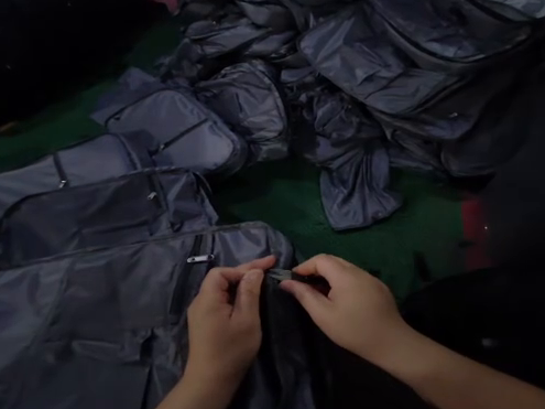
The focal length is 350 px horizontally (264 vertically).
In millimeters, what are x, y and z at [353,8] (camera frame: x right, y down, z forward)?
(242, -775, 928)

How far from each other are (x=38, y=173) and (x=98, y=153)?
0.605ft

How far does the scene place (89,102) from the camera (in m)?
1.38

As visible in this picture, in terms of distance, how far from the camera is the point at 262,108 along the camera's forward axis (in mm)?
1123

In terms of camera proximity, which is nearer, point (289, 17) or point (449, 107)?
point (449, 107)

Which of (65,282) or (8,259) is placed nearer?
(65,282)

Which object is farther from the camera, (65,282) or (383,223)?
(383,223)

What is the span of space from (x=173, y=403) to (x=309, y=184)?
929 mm

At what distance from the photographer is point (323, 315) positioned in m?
0.32

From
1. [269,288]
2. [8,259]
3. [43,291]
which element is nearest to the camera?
[269,288]

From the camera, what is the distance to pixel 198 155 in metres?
1.10

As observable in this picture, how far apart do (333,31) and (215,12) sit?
2.256 feet

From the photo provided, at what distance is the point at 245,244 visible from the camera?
426mm

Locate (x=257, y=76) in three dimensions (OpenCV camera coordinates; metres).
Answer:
(-0.048, -0.556, 1.088)

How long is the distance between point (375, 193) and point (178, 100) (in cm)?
78.0

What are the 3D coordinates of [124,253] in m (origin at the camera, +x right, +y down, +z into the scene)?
(-0.191, 0.081, 0.489)

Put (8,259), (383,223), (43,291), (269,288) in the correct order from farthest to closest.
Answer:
1. (383,223)
2. (8,259)
3. (43,291)
4. (269,288)

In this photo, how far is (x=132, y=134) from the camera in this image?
1161 mm

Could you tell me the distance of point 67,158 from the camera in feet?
3.65

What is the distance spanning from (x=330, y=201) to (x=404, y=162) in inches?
12.03

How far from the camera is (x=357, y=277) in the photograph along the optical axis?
12.87 inches

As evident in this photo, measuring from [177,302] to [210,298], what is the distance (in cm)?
9.3

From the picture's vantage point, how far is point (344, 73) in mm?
929
